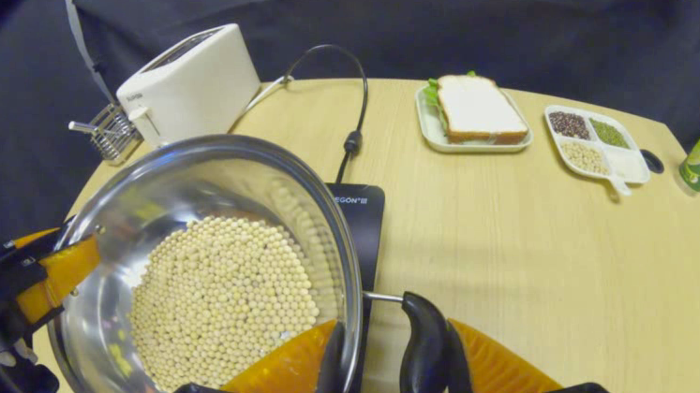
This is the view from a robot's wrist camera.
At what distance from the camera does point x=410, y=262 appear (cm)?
27.5cm.

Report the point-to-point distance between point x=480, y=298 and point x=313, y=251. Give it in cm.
16.3cm.

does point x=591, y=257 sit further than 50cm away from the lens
No.

